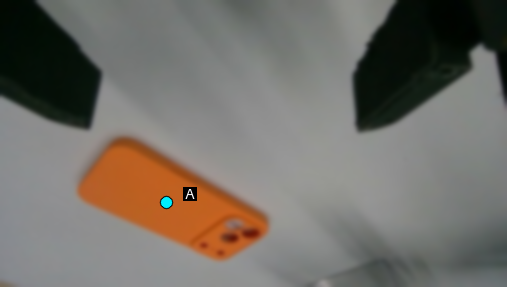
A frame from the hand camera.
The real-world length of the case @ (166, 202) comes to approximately 14.6 centimetres.
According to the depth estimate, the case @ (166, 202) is 20.8 centimetres from the camera.
